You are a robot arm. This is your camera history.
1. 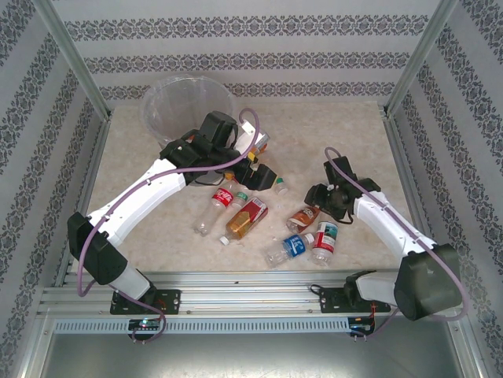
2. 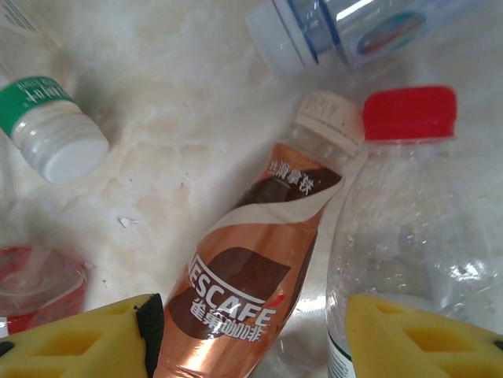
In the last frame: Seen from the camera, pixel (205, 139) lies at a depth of 0.180 metres.
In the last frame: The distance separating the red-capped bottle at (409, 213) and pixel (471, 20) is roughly 0.087 metres.
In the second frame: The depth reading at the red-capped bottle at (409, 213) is 0.139 metres.
